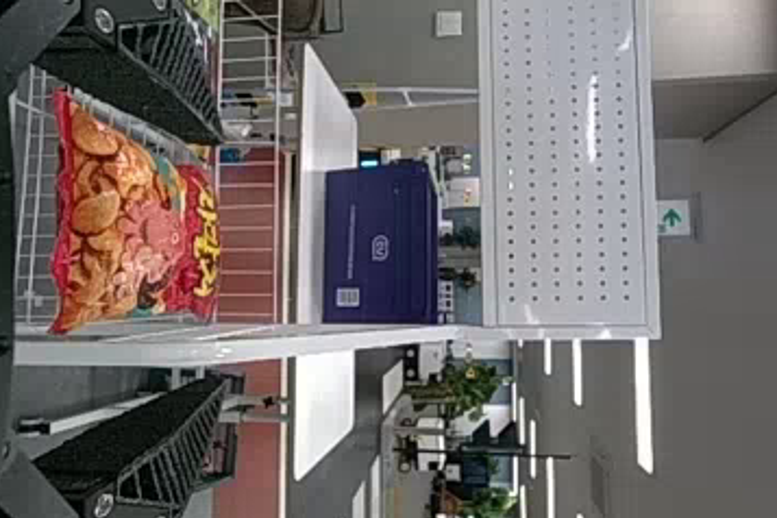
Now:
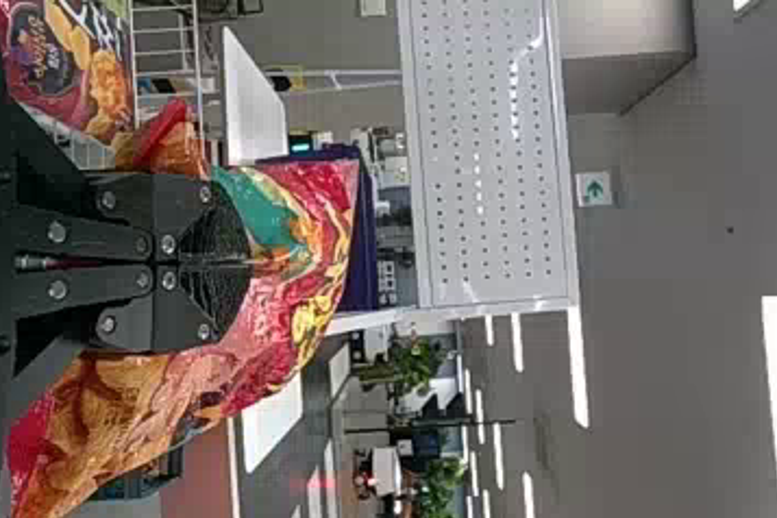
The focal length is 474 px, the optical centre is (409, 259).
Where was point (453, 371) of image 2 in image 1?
[508, 398]
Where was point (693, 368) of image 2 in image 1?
out of view
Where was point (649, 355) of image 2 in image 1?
[727, 401]
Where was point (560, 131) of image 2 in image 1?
[646, 147]
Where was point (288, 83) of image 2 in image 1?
[362, 100]
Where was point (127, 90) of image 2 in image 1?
[213, 94]
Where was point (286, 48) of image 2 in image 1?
[364, 66]
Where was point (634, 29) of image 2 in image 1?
[729, 48]
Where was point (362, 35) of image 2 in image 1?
[436, 55]
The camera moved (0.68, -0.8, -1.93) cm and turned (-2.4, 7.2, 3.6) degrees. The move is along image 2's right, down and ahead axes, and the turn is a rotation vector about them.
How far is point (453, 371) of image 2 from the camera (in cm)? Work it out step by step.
In image 1: (508, 398)
Lens distortion: small
Without the rotation = (508, 398) rotated by (2.4, -7.2, -3.6) degrees = (454, 370)
Shift in x = 454 - 453 = 1 px, too small to triangulate
Estimated depth ≈ 779.8 cm
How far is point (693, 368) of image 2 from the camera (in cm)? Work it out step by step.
In image 1: out of view, so can't triangulate
Estimated depth ≈ 243.8 cm
